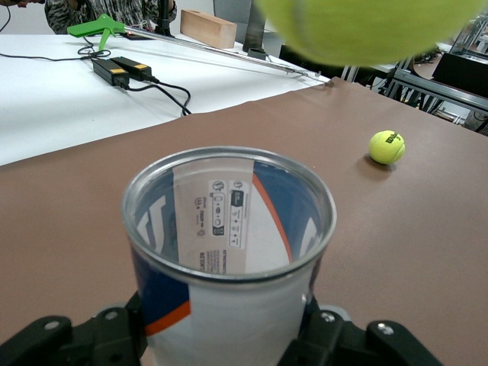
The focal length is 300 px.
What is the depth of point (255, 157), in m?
0.16
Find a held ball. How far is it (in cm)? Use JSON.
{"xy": [366, 30], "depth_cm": 16.6}
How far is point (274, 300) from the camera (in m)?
0.10
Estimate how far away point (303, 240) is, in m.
0.15
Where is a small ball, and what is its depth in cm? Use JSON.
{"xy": [386, 146], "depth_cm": 58.4}
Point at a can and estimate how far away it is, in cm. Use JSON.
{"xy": [229, 252], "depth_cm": 18.2}
